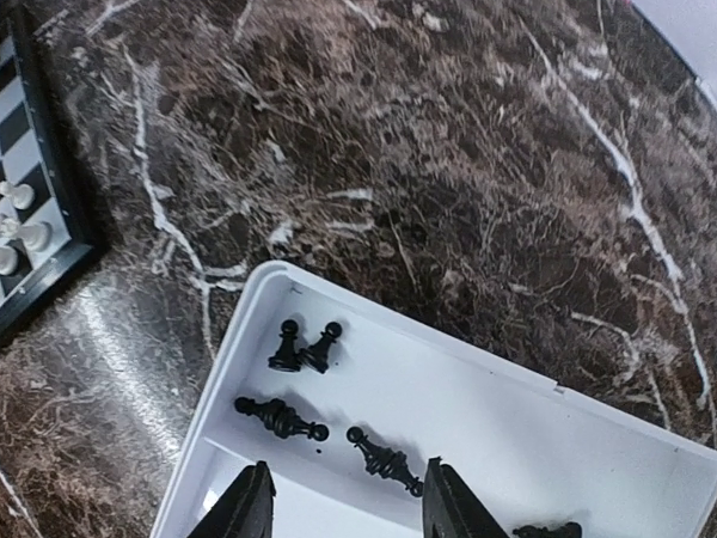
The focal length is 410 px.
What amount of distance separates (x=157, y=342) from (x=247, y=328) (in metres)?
0.072

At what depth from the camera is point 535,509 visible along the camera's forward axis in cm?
17.8

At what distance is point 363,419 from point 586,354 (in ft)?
0.405

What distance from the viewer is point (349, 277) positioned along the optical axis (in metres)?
0.202

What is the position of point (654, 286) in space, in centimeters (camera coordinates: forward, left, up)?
(20.0, -17.6, -0.9)

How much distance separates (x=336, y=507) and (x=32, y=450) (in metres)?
0.198

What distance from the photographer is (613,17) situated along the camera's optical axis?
9.00 inches

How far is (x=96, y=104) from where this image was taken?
0.719ft

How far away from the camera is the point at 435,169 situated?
21.0 cm

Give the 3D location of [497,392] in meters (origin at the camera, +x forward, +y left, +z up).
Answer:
(0.188, -0.069, -0.061)

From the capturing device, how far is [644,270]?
20.1 centimetres

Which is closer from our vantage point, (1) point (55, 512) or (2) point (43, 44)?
(1) point (55, 512)

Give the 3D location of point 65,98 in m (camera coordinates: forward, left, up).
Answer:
(0.221, 0.206, 0.122)

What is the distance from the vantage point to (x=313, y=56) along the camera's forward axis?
22.1 centimetres

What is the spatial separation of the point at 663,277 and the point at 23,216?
39.2 centimetres

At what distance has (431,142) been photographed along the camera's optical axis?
212 millimetres

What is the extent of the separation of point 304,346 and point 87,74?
242 millimetres

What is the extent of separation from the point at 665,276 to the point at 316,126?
22.4cm

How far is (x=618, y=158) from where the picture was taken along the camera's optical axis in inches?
8.31

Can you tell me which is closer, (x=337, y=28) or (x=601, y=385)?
(x=601, y=385)

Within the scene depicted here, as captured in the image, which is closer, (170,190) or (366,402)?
(366,402)
